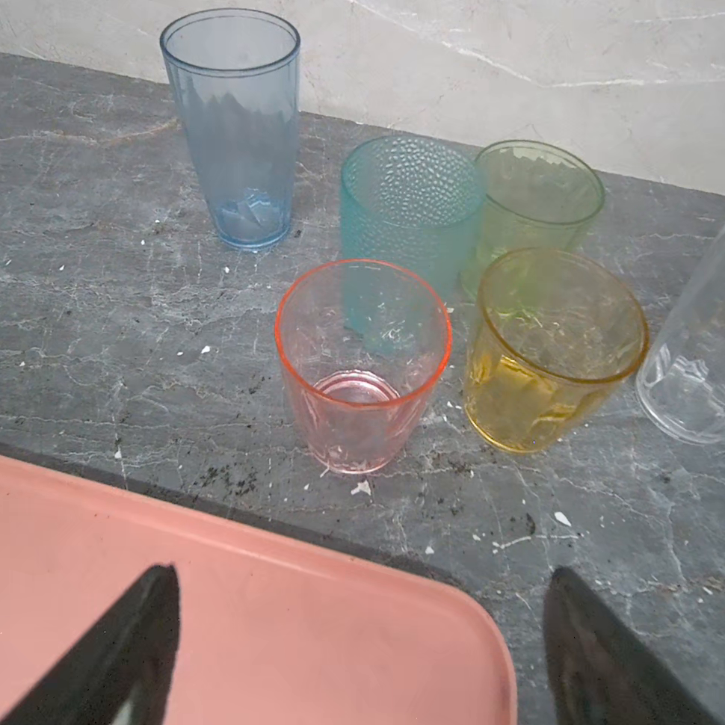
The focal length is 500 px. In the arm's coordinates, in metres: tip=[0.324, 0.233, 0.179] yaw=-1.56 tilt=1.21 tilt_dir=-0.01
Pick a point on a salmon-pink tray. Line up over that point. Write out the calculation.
Salmon-pink tray: pixel (330, 650)
Spot straight below the gripper: (331, 705)
Offset right in the image: about -0.001 m
Offset up in the image: about 0.019 m
Image right, in the arm's axes = (cos(yaw), sin(yaw)) = (cos(-1.56), sin(-1.56)) = (0.011, -1.000)
Image up, in the arm's axes = (-sin(yaw), cos(yaw)) = (1.000, 0.011)
Move = offset right * image right + offset up * image up = -0.001 * (0.011, -1.000) + 0.019 * (1.000, 0.011) = (0.019, 0.001) m
Target = tip + move = (0.324, 0.233) + (0.019, 0.001) = (0.343, 0.234) m
Length of the move = sqrt(0.019^2 + 0.001^2) = 0.019 m
Already lined up (within 0.02 m)? 0.019 < 0.02, so yes
